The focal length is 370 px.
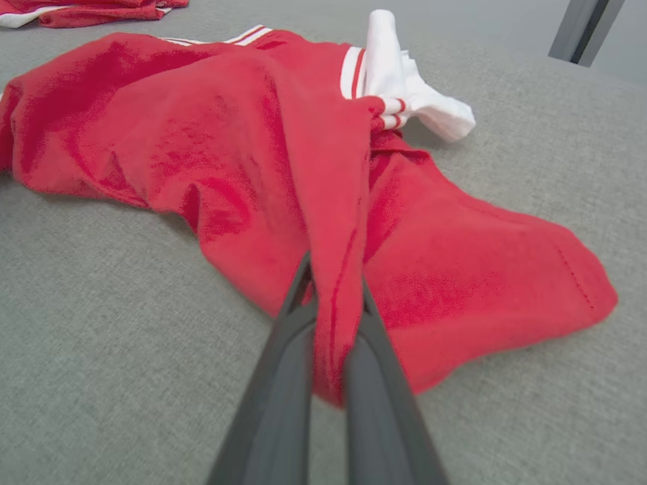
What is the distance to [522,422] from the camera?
0.13m

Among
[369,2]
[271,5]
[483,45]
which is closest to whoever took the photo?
[483,45]

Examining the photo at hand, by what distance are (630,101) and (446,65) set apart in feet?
0.46

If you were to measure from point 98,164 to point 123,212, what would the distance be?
0.105ft

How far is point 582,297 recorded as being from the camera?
5.49 inches

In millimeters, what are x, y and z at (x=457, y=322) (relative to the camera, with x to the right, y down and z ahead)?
(48, 29, 131)

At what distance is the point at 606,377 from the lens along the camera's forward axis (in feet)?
0.45

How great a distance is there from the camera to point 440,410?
13.4 cm

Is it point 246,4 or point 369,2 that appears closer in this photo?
point 246,4

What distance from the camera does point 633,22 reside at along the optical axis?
0.45 metres

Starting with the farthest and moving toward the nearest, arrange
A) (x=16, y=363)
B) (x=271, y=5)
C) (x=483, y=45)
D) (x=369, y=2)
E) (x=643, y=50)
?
(x=369, y=2) → (x=643, y=50) → (x=271, y=5) → (x=483, y=45) → (x=16, y=363)

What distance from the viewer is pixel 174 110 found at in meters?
0.18

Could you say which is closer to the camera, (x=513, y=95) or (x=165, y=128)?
(x=165, y=128)

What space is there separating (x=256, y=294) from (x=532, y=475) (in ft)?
0.39

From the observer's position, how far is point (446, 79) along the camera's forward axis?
269mm

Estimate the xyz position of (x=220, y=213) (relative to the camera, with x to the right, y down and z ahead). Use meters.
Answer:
(-0.046, -0.013, 0.164)

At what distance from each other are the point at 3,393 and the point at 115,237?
81 mm

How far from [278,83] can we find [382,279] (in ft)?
0.34

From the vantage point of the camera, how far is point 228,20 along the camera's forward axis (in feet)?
1.16

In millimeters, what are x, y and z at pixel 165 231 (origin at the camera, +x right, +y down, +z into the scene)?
(-82, -6, 189)

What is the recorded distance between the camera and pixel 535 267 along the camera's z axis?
137mm

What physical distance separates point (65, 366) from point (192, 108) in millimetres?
129

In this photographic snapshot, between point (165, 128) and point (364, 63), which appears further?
point (364, 63)
